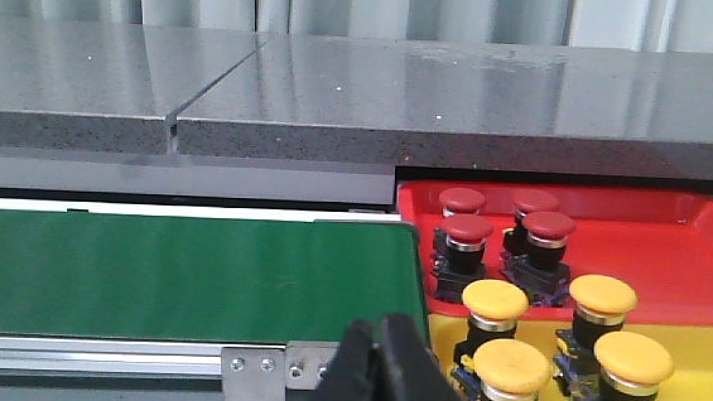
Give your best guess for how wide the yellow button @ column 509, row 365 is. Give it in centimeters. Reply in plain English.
Best guess: 4 cm.

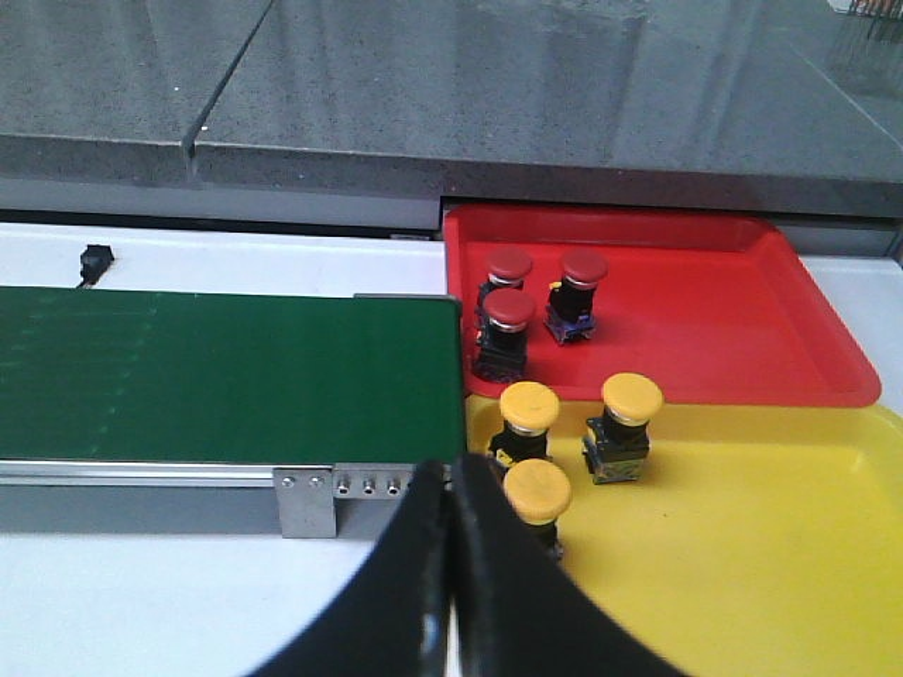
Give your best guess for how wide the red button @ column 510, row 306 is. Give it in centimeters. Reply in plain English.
Best guess: 4 cm.

